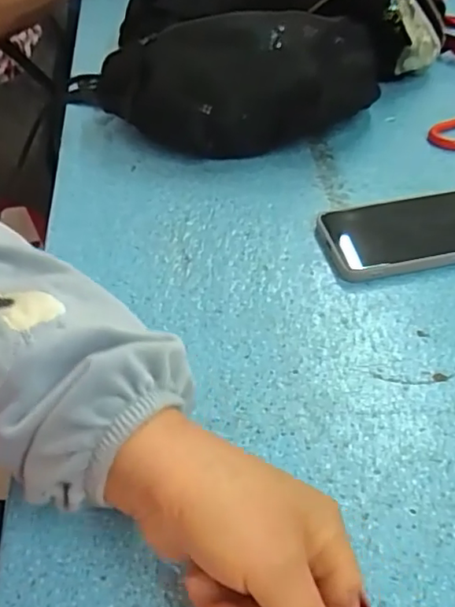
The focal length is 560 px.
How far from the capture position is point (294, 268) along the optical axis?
0.43 m

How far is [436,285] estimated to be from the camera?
0.41 meters

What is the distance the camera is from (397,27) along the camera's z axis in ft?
1.88

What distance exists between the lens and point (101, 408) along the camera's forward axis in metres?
0.22

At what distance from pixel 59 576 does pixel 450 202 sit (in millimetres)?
397

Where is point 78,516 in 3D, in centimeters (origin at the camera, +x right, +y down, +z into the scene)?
(-8.0, 11.4, 29.2)

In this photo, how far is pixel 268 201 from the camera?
0.49m

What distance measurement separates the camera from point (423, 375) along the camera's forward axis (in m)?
0.35

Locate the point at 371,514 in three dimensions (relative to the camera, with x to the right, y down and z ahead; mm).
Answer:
(78, 114, 288)

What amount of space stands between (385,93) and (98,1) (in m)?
0.46

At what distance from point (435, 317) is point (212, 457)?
235 mm

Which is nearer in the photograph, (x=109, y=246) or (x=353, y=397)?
(x=353, y=397)

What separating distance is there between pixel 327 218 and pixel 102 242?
18.0 cm

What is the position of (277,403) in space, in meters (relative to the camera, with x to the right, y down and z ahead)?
(0.031, 0.063, 0.342)

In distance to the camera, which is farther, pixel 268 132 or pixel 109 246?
pixel 268 132

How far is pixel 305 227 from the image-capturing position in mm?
463

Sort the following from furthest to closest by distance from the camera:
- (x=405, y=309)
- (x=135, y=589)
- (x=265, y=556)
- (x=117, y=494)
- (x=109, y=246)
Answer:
(x=109, y=246) → (x=405, y=309) → (x=135, y=589) → (x=117, y=494) → (x=265, y=556)

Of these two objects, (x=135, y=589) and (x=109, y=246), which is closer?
(x=135, y=589)

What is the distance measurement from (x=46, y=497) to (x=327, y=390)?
17.9cm

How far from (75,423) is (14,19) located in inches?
27.96

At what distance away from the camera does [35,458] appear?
0.759 ft

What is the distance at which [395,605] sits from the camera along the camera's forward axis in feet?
0.84

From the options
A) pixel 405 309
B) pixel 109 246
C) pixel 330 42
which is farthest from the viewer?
pixel 330 42
